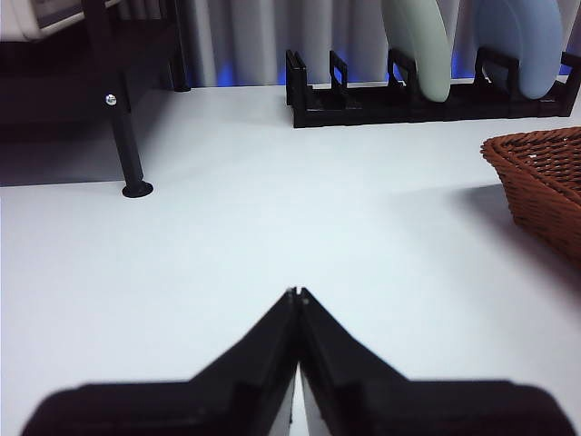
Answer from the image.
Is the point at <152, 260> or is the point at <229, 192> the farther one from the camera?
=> The point at <229, 192> is deeper.
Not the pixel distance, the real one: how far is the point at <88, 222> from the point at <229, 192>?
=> About 13.0 centimeters, straight-line.
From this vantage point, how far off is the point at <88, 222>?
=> The depth is 37.0 centimeters.
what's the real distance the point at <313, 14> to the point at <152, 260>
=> 57.2 centimeters
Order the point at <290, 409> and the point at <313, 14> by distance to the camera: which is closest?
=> That's the point at <290, 409>.
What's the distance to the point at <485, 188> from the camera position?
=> Its depth is about 42.4 centimeters.
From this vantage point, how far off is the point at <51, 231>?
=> 35.9 centimeters or so.
